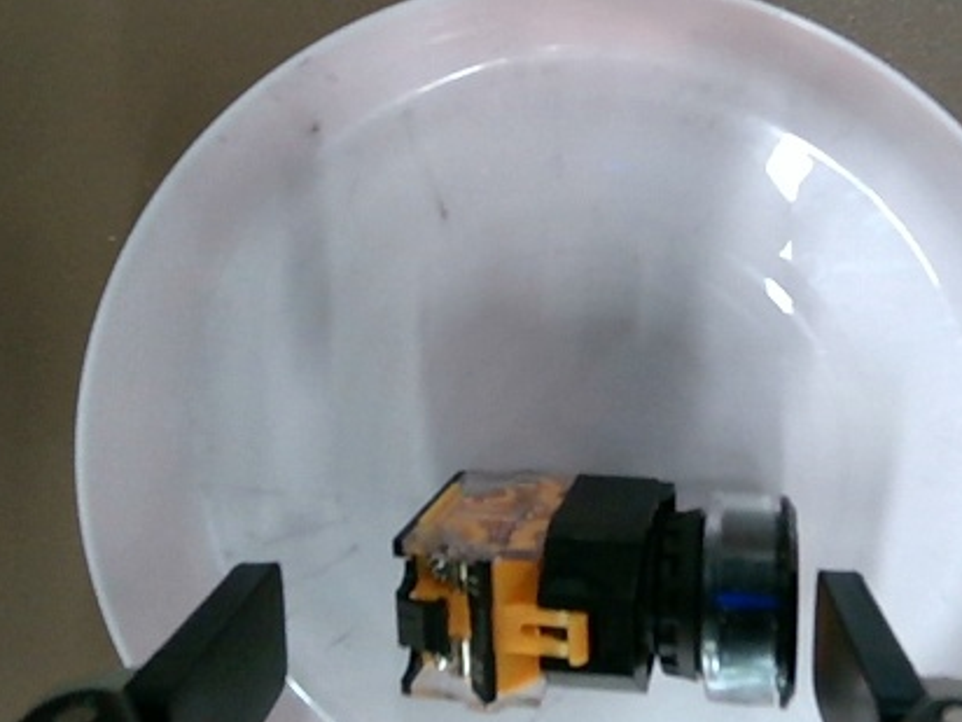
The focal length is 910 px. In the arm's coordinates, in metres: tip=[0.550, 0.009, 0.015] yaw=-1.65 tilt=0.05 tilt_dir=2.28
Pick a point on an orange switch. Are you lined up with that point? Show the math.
Orange switch: at (591, 611)
Going straight down, the gripper lands at: (558, 592)
Offset right in the image ≈ 0.007 m
Offset up in the image ≈ 0.007 m, after correcting for the viewing angle (in raw pixels, the point is below the landing spot)
Image right, in the arm's axes = (cos(yaw), sin(yaw)) = (cos(-1.65), sin(-1.65)) = (-0.079, -0.997)
Image up, in the arm's axes = (-sin(yaw), cos(yaw)) = (0.997, -0.079)
Move = offset right × image right + offset up × image up = 0.007 × (-0.079, -0.997) + 0.007 × (0.997, -0.079) = (0.006, -0.008) m
New position = tip + move = (0.550, 0.009) + (0.006, -0.008) = (0.556, 0.001) m
Length of the move = √(0.006² + (-0.008)²) = 0.010 m
Lined up (within 0.02 m)? 0.010 < 0.02, so yes
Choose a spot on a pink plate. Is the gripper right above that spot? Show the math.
Pink plate: at (566, 237)
Going straight down, the gripper lands at: (558, 592)
Offset right in the image ≈ 0.001 m
Offset up in the image ≈ 0.063 m
Image right, in the arm's axes = (cos(yaw), sin(yaw)) = (cos(-1.65), sin(-1.65)) = (-0.079, -0.997)
Image up, in the arm's axes = (-sin(yaw), cos(yaw)) = (0.997, -0.079)
Move = offset right × image right + offset up × image up = 0.001 × (-0.079, -0.997) + 0.063 × (0.997, -0.079) = (0.063, -0.006) m
New position = tip + move = (0.550, 0.009) + (0.063, -0.006) = (0.613, 0.003) m
Length of the move = √(0.063² + (-0.006)²) = 0.063 m
Lined up (within 0.02 m)? 0.063 ≥ 0.02, so no
